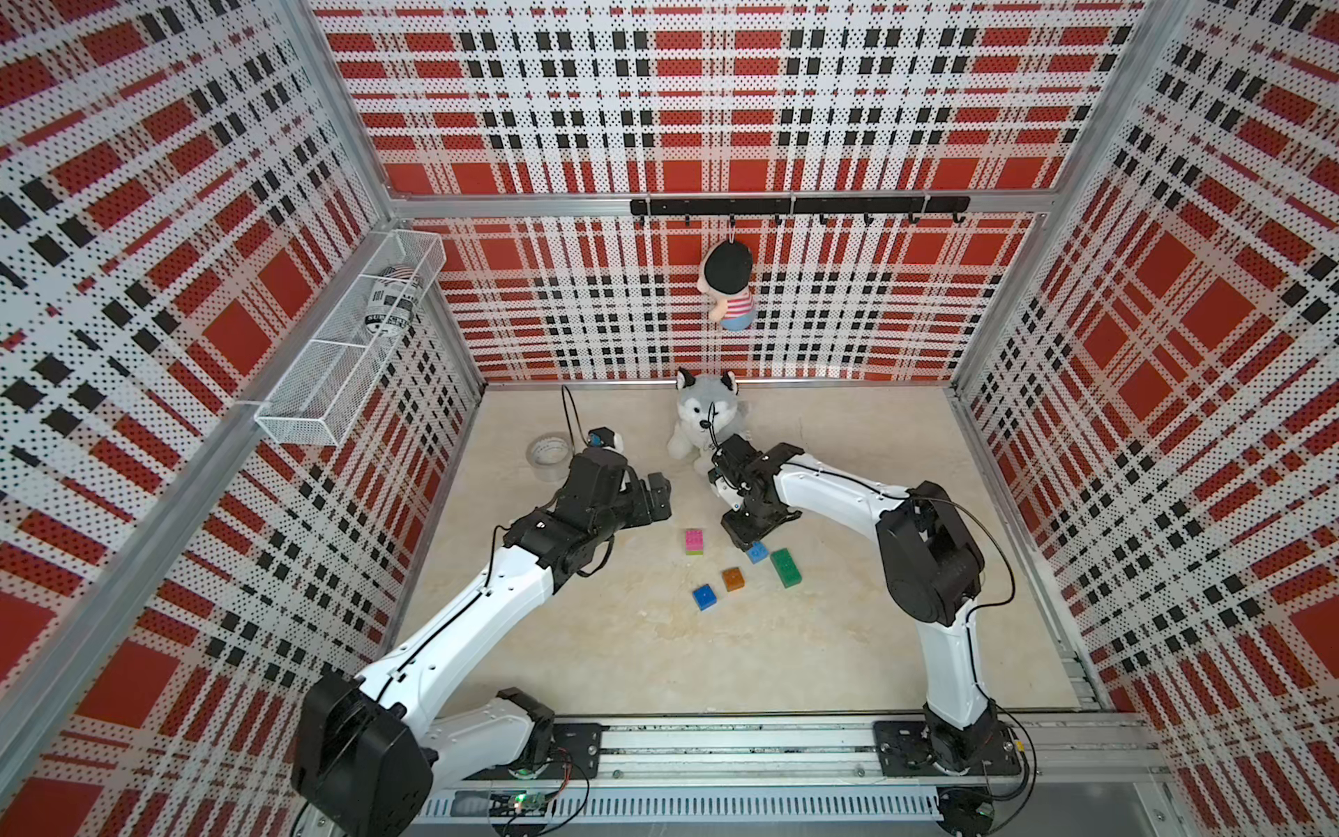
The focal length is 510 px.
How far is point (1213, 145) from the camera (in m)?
0.663
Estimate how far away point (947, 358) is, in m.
1.229
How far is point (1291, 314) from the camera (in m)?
0.577
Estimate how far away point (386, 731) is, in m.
0.388
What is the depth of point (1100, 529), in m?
0.857
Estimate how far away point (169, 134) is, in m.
0.555
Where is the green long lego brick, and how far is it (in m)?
(784, 564), 0.930 m
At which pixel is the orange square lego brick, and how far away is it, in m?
(732, 578), 0.912 m
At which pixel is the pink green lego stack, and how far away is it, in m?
(695, 542), 0.941 m
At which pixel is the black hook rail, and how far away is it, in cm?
(821, 207), 89.8 cm
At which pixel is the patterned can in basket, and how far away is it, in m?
(395, 294), 0.788 m
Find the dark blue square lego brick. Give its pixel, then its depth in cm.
(704, 596), 88.6 cm
